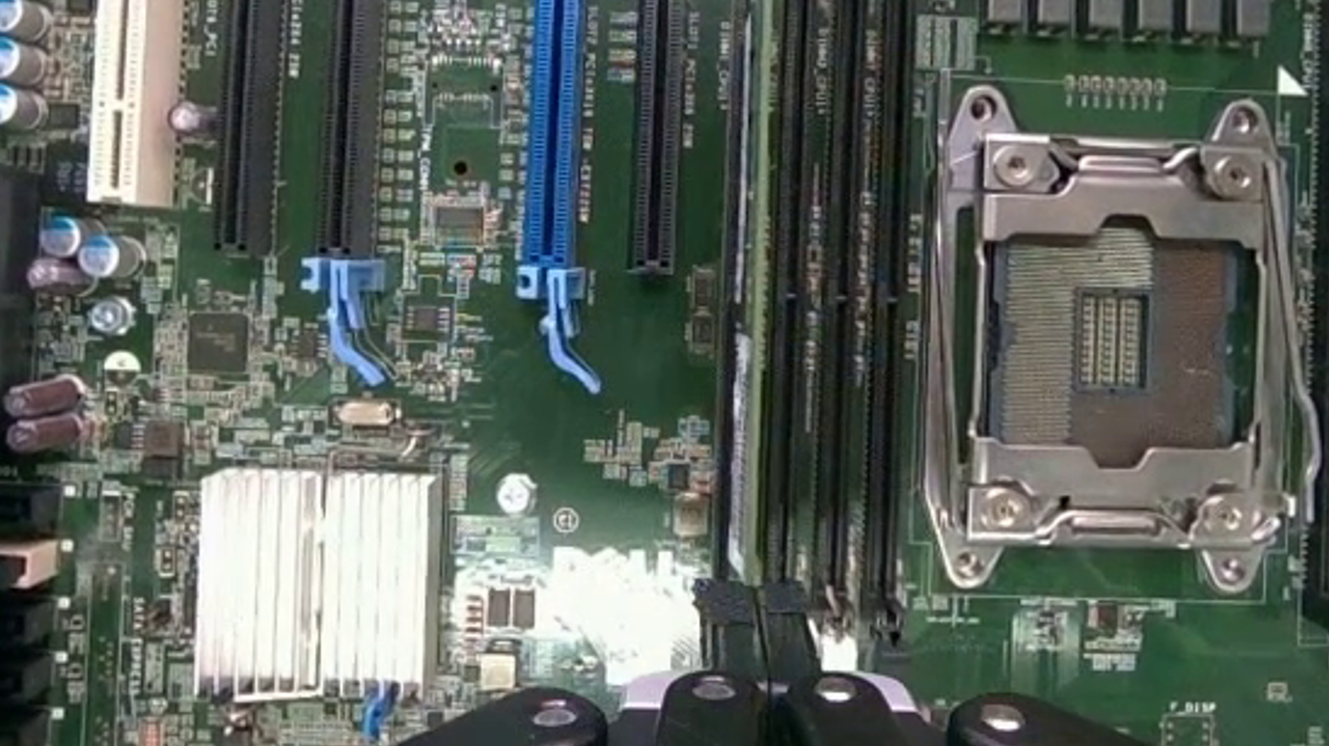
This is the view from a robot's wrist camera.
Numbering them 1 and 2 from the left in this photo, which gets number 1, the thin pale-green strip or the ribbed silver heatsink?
The ribbed silver heatsink
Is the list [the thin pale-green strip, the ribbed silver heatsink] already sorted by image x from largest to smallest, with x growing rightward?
Yes
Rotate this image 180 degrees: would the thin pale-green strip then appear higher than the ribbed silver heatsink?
No
